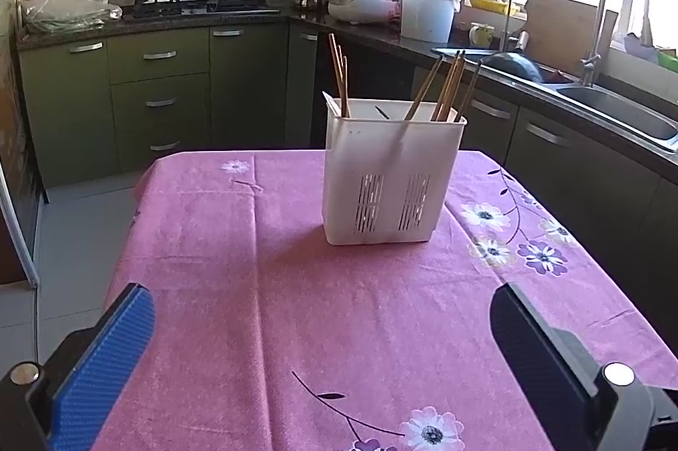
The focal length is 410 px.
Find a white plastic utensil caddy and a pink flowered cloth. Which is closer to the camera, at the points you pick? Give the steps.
White plastic utensil caddy: at (392, 179), depth ≈ 43.1 cm
Pink flowered cloth: at (259, 338), depth ≈ 34.1 cm
Depths: 34.1 < 43.1
Closer: pink flowered cloth
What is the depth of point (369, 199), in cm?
43.9
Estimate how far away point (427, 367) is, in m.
0.32
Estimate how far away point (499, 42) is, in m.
1.44
